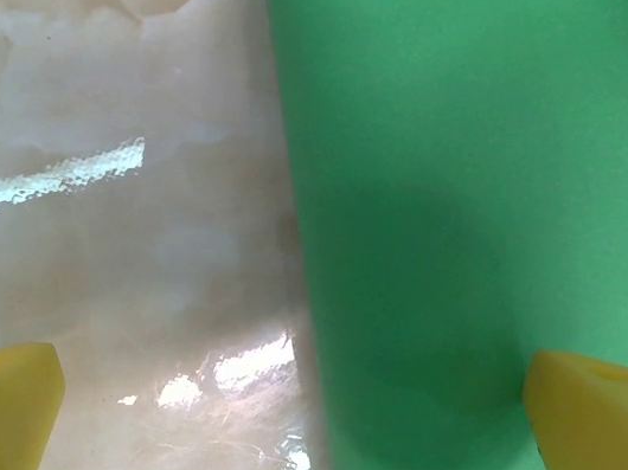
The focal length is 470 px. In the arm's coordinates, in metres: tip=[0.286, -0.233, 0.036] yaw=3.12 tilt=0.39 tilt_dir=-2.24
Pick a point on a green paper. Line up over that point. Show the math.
Green paper: pixel (501, 262)
Where the gripper would land: (270, 322)
Offset right in the picture ≈ 0.042 m
Offset up in the picture ≈ 0.022 m
Picture right, in the arm's axes = (cos(yaw), sin(yaw)) = (cos(3.12), sin(3.12)) = (-1.000, 0.022)
Picture up, in the arm's axes = (-sin(yaw), cos(yaw)) = (-0.022, -1.000)
Move = offset right · picture right + offset up · picture up = 0.042 · (-1.000, 0.022) + 0.022 · (-0.022, -1.000) = (-0.042, -0.021) m
Target = tip + move = (0.286, -0.233) + (-0.042, -0.021) = (0.244, -0.254) m
Length of the move = √((-0.042)² + (-0.021)²) = 0.047 m
Lined up before moving (within 0.02 m)? 0.047 ≥ 0.02, so no
